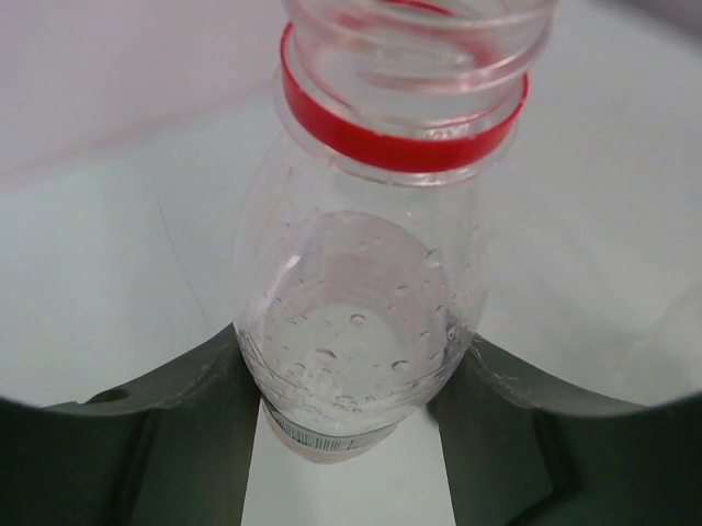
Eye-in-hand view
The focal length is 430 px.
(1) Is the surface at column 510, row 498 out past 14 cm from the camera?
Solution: No.
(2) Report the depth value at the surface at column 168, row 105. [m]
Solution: I'd say 0.49 m.
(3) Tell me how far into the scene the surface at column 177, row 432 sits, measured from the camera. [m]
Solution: 0.07 m, roughly.
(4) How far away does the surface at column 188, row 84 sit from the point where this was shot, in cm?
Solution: Maybe 48 cm.
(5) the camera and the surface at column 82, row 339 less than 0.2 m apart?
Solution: No.
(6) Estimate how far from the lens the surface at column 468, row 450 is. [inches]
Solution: Somewhere near 4 in.
